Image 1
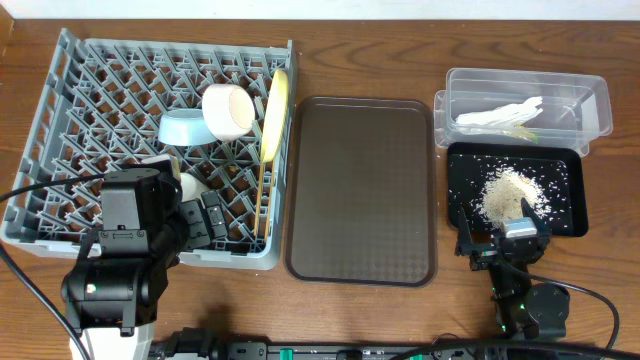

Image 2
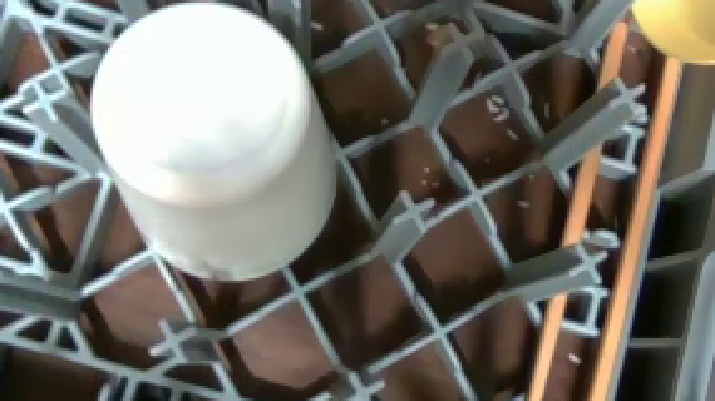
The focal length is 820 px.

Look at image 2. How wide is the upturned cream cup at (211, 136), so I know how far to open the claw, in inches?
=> approx. 2.2 in
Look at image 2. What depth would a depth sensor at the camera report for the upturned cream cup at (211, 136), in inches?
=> approx. 8.3 in
